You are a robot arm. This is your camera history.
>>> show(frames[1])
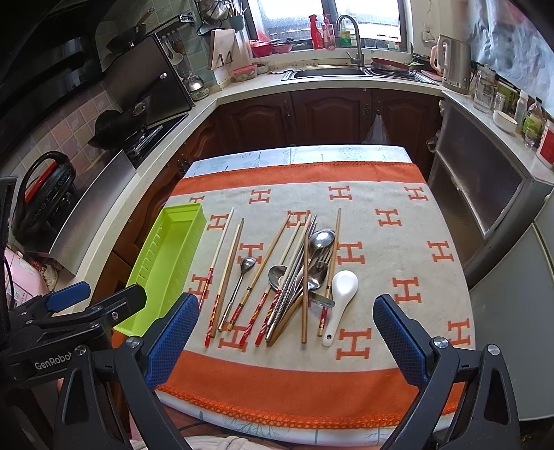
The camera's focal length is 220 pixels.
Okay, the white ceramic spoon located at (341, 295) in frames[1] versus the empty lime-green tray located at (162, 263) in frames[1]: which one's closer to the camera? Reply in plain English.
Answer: Should be the white ceramic spoon.
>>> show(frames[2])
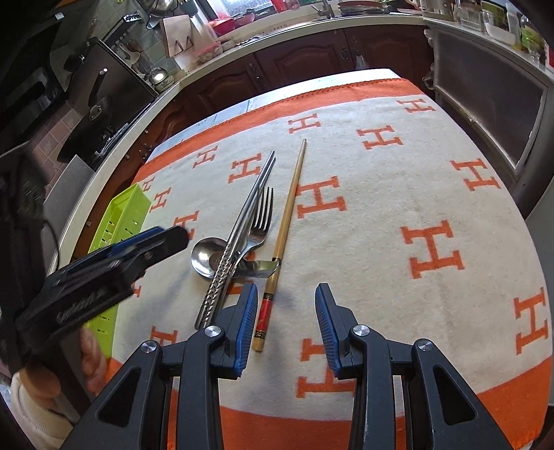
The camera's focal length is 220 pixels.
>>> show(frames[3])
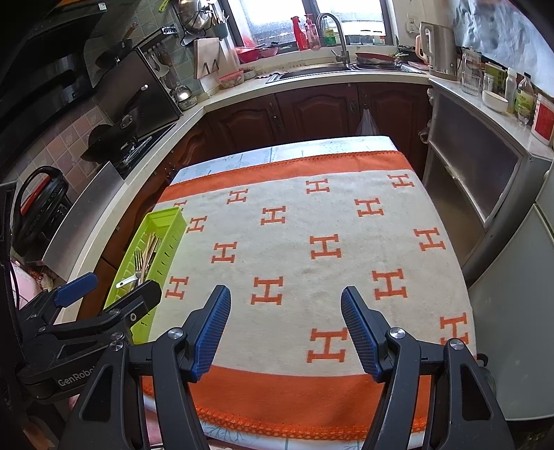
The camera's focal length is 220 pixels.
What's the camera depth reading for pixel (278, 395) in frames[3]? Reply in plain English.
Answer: Close to 8 inches.
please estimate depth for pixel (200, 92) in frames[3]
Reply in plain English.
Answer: It's about 39 inches away.
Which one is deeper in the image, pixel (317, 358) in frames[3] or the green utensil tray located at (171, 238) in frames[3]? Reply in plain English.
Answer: I'd go with the green utensil tray located at (171, 238) in frames[3].
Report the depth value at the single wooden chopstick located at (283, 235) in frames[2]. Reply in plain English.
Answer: Looks like 8 inches.
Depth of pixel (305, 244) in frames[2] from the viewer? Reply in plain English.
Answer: Depth: 7 inches.
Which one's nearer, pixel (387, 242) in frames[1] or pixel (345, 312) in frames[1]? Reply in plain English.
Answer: Looks like pixel (345, 312) in frames[1].
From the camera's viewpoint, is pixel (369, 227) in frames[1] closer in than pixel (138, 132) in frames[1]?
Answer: Yes
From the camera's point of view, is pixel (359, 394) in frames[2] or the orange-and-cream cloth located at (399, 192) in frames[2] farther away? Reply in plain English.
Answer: The farther one is the orange-and-cream cloth located at (399, 192) in frames[2].
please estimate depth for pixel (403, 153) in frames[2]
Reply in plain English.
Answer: The camera is 8 inches from pixel (403, 153) in frames[2].
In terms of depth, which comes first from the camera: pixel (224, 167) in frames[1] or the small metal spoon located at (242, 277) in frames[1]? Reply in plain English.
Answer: Pretty sure it's the small metal spoon located at (242, 277) in frames[1].
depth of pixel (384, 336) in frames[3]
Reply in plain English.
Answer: Around 3 inches.
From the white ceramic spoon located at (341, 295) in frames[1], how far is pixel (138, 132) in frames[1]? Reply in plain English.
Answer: roughly 36 inches
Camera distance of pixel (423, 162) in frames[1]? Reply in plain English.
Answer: Estimated at 37 inches.
